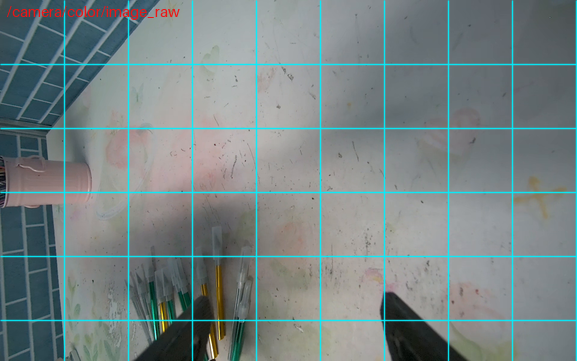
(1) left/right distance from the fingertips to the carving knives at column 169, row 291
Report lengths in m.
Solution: My estimate is 0.198 m to the left.
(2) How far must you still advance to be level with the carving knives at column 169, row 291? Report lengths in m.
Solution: That'd be 0.159 m.
